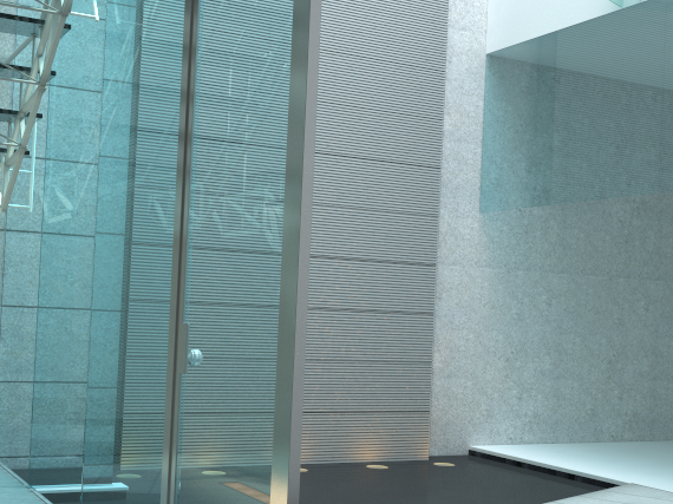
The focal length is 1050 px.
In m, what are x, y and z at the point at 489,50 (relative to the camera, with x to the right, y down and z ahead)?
(1.03, -1.36, 7.08)

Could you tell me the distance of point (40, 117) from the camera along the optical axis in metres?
4.61

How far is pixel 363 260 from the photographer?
643 centimetres

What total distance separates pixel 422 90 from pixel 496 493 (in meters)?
2.61

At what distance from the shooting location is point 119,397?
11.5ft

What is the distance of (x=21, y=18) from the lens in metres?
4.14

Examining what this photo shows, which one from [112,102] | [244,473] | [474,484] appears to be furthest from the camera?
[474,484]

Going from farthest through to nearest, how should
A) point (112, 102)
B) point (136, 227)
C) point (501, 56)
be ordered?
point (501, 56), point (112, 102), point (136, 227)

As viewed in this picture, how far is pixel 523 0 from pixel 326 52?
1.41m

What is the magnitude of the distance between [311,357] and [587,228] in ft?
8.05

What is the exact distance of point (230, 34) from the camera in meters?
2.80

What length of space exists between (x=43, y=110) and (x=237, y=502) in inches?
114

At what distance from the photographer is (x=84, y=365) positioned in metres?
3.95

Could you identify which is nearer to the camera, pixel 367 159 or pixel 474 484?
pixel 474 484

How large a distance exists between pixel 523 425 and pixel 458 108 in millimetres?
2219

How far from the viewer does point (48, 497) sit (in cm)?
433

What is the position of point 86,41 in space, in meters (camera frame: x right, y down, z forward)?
(-0.99, -0.84, 4.22)

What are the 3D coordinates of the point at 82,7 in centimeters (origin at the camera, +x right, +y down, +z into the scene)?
(-104, -100, 433)

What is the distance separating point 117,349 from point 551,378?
4397 millimetres

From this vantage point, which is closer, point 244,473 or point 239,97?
point 244,473

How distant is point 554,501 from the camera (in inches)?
195

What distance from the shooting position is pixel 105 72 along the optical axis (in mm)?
3935

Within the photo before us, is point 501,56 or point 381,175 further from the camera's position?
point 501,56
